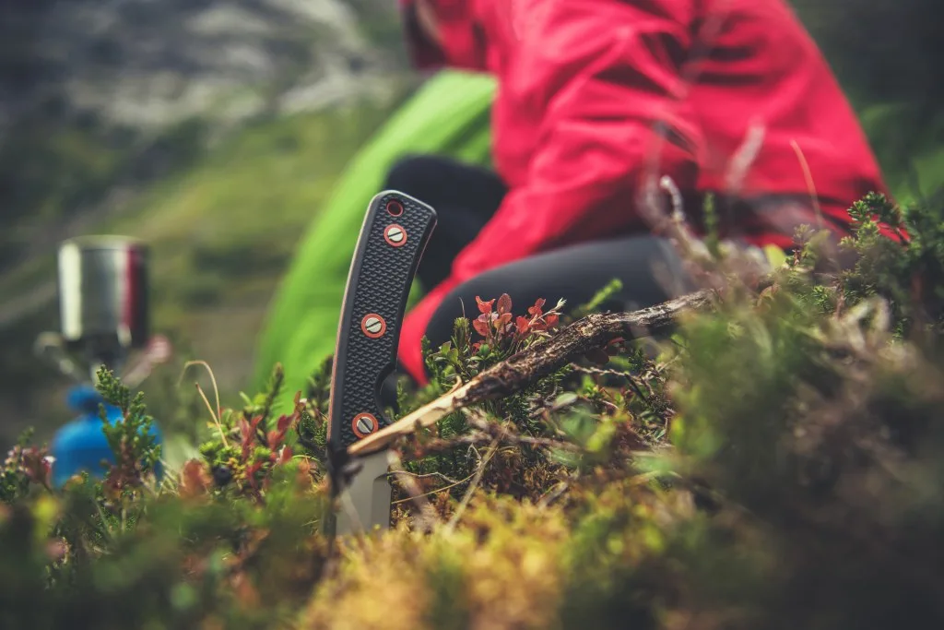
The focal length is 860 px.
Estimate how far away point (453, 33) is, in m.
0.85
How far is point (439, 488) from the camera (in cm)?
39.0
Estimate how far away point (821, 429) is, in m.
0.30
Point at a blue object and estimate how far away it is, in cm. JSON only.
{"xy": [86, 438], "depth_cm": 76.5}
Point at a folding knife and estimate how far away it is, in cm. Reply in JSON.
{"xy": [370, 355], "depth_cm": 39.6}
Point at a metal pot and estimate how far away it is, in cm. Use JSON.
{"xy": [104, 296], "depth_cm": 85.9}
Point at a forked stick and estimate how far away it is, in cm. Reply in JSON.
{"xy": [540, 362], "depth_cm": 37.3}
